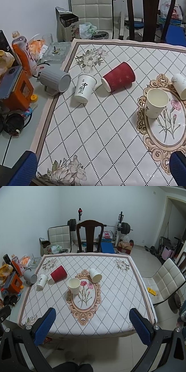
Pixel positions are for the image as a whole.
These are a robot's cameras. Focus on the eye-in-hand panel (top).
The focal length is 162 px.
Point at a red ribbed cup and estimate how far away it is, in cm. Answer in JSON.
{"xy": [119, 80], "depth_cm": 58.4}
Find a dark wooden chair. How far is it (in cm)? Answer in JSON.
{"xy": [149, 11], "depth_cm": 117.6}
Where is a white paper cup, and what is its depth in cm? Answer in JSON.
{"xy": [155, 102], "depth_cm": 48.5}
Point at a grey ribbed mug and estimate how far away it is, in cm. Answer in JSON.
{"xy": [55, 81], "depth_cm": 58.1}
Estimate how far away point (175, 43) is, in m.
1.69
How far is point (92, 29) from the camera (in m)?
1.37
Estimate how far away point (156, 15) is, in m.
1.20
